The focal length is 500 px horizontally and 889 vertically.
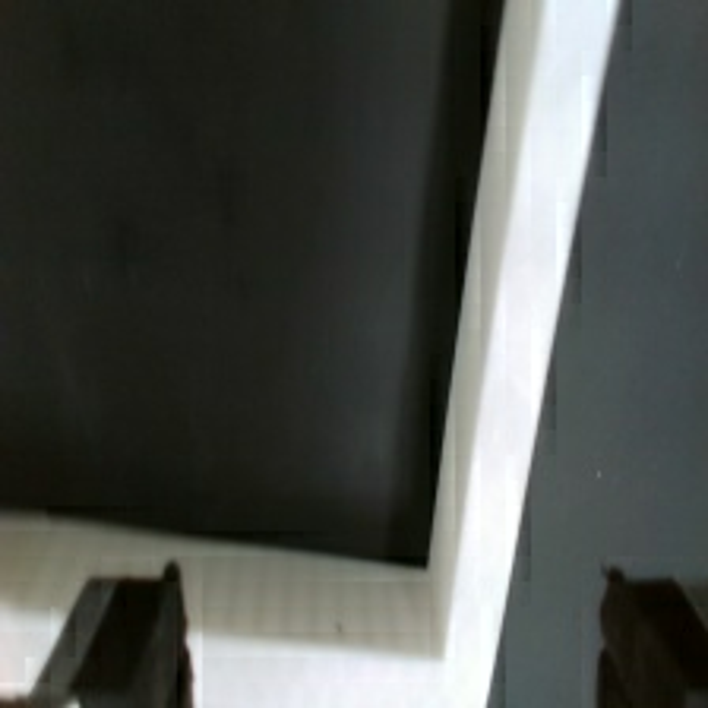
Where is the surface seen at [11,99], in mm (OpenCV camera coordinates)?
(-113, -46, 162)

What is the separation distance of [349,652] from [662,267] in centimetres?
14.4

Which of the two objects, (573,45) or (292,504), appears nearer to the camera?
(573,45)

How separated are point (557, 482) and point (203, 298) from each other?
14.8cm

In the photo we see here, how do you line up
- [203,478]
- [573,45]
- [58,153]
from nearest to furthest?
1. [573,45]
2. [58,153]
3. [203,478]

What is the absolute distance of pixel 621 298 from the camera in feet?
0.63

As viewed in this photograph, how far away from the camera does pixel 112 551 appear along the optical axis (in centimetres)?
19.4

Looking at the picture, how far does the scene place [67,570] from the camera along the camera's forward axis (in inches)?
7.28

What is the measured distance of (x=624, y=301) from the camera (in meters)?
0.19

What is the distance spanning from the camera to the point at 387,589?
0.673 feet

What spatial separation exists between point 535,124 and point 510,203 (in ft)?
0.05

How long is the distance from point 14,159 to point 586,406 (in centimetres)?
21.5

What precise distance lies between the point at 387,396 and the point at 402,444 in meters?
0.01

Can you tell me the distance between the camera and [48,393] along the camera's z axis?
186 mm

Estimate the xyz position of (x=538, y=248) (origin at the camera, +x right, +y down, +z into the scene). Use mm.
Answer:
(55, -17, 154)

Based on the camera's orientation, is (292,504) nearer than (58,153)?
No

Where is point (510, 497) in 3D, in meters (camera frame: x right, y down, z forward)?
(0.053, 0.029, 0.174)

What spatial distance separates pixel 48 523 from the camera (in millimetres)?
196

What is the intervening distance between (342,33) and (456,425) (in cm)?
8.9

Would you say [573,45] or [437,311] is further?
[437,311]

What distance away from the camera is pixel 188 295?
181mm

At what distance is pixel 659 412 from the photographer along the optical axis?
0.20 metres

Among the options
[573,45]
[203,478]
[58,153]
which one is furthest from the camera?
[203,478]
